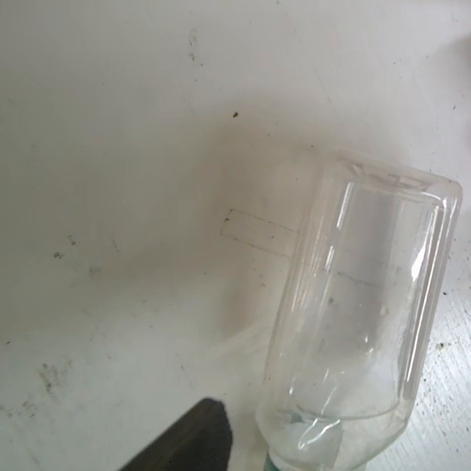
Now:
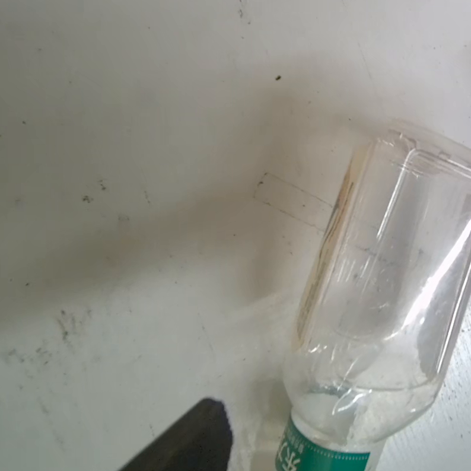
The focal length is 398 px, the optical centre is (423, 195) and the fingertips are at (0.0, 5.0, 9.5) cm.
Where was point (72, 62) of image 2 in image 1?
[32, 127]
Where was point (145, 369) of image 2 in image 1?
[128, 413]
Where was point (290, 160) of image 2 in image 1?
[255, 193]
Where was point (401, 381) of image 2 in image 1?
[376, 407]
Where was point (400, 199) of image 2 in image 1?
[351, 226]
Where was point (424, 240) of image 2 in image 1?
[400, 257]
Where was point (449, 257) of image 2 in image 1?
[409, 278]
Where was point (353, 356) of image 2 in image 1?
[333, 382]
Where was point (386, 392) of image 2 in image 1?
[358, 420]
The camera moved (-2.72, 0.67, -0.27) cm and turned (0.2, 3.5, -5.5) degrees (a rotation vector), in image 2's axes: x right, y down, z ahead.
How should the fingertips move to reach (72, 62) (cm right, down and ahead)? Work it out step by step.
Same point in image 1: (32, 127)
Lens distortion: small
Corrected for the turn = (32, 127) rotated by (-0.2, -3.5, 5.5) degrees = (-9, 83)
Disparity in x = -9 - 72 = -81 px
Pixels from centre = -9 - 423 = -432 px
Depth = (focal length * move right - pixels from centre * move ahead) / disparity = (398 * (-2.72) - (-432) * (-0.27)) / (-81) = (-1082.56 - 116.64) / (-81) = -1199.2 / (-81) = 14.8 cm
Right of the camera ≈ -13.1 cm
Down from the camera ≈ -4.7 cm
Offset = (right, down, depth) - fingertips = (-13.1, -4.7, 14.8) - (0.0, 5.0, 9.5) = (-13.1, -9.7, 5.3) cm
Between the fingers? no
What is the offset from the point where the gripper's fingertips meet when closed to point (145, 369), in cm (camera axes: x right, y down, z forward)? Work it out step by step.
Same point in image 1: (128, 413)
Lens distortion: small
Corrected for the turn = (128, 413) rotated by (-0.2, -3.5, 5.5) degrees = (67, 394)
Disparity in x = 67 - 145 = -78 px
Pixels from centre = 67 - 423 = -356 px
Depth = (focal length * move right - pixels from centre * move ahead) / disparity = (398 * (-2.72) - (-356) * (-0.27)) / (-78) = (-1082.56 - 96.12) / (-78) = -1178.68 / (-78) = 15.1 cm
Right of the camera ≈ -10.6 cm
Down from the camera ≈ 6.2 cm
Offset = (right, down, depth) - fingertips = (-10.6, 6.2, 15.1) - (0.0, 5.0, 9.5) = (-10.6, 1.2, 5.6) cm
Between the fingers? no
